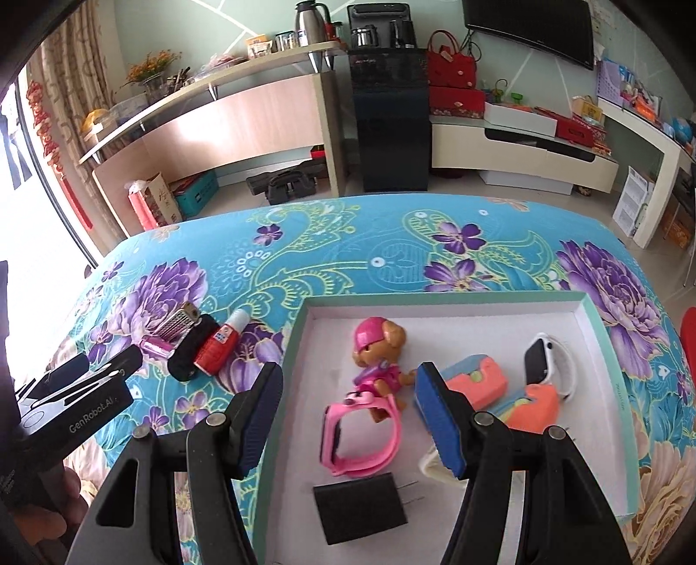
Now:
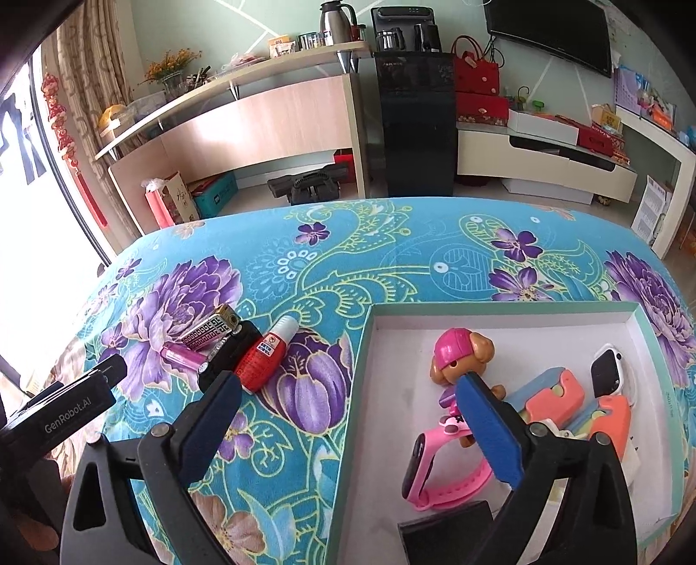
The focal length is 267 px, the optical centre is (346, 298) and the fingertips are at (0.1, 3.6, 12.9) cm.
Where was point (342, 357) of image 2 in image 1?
[283, 343]
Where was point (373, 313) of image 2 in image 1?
[306, 305]
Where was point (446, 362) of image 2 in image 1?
[362, 346]
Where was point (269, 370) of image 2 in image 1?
[224, 356]
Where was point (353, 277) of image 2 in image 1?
[299, 273]
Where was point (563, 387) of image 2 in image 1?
[482, 373]
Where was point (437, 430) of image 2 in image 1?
[339, 402]
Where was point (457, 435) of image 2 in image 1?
[355, 408]
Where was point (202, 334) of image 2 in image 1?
[172, 326]
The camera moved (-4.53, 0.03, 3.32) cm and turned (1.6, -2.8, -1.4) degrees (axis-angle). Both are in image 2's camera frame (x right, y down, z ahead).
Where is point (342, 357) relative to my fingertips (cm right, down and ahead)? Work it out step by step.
In image 1: (283, 343)
Lens distortion: small
With the camera's turn undone = (283, 343) rotated by (-1.6, 2.8, 1.4) degrees = (295, 349)
Parallax in x = 295 - 342 = -47 px
Pixels from centre = 295 - 346 = -51 px
Depth = (focal length × move right - pixels from centre × move ahead) / parallax = (267 × (-4.53) - (-51) × 3.32) / (-47) = (-1209.51 - (-169.32)) / (-47) = -1040.19 / (-47) = 22.1 cm
Right of the camera = (x - centre x) × depth / focal length = (342 - 346) × 22.1 / 267 = -0.3 cm
Down from the camera = (y - centre y) × depth / focal length = (357 - 298) × 22.1 / 267 = 4.9 cm
From the fingertips = (right, down, depth) - fingertips = (-0.3, 4.9, 22.1) - (0.1, 3.6, 12.9) = (-0.4, 1.3, 9.2) cm
Between the fingers? no
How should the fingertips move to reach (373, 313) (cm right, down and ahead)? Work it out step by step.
In image 1: (306, 305)
Lens distortion: small
With the camera's turn undone = (306, 305) rotated by (-1.6, 2.8, 1.4) degrees = (319, 312)
Parallax in x = 319 - 373 = -54 px
Pixels from centre = 319 - 346 = -27 px
Depth = (focal length × move right - pixels from centre × move ahead) / parallax = (267 × (-4.53) - (-27) × 3.32) / (-54) = (-1209.51 - (-89.64)) / (-54) = -1119.87 / (-54) = 20.7 cm
Right of the camera = (x - centre x) × depth / focal length = (373 - 346) × 20.7 / 267 = 2.1 cm
Down from the camera = (y - centre y) × depth / focal length = (313 - 298) × 20.7 / 267 = 1.2 cm
From the fingertips = (right, down, depth) - fingertips = (2.1, 1.2, 20.7) - (0.1, 3.6, 12.9) = (2.0, -2.4, 7.8) cm
Between the fingers? no
